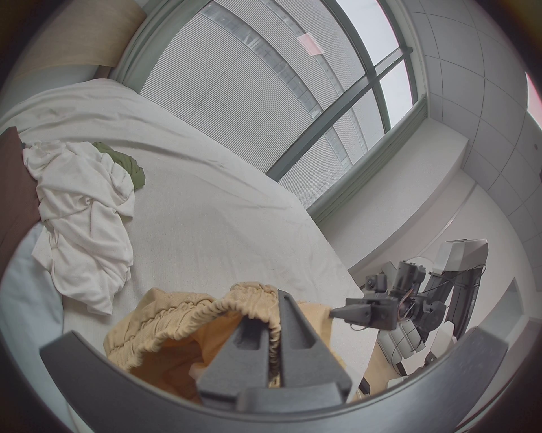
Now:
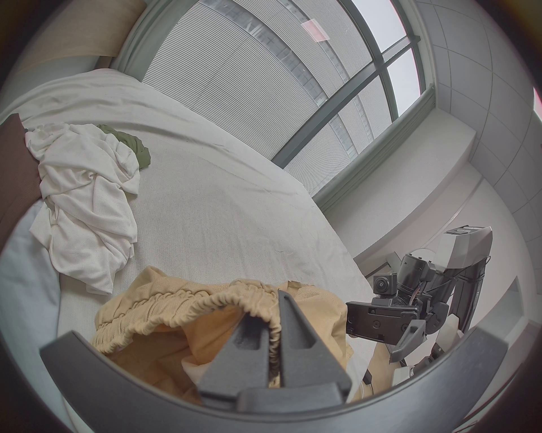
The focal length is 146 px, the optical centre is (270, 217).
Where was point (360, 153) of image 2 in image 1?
[354, 164]
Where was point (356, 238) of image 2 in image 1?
[351, 249]
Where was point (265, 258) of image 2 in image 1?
[257, 277]
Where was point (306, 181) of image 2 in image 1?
[301, 193]
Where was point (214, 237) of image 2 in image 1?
[207, 258]
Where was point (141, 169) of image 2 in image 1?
[135, 190]
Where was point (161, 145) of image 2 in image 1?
[156, 163]
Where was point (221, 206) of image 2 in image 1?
[214, 226]
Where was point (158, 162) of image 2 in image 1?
[153, 182]
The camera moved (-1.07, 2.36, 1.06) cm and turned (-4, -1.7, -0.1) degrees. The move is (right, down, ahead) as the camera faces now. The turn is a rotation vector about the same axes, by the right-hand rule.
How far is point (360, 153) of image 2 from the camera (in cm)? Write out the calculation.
Match in image 1: (354, 164)
Lens distortion: too large to triangulate
Depth ≈ 153.5 cm
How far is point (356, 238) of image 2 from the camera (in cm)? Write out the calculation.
Match in image 1: (351, 249)
Lens distortion: too large to triangulate
Depth ≈ 173.9 cm
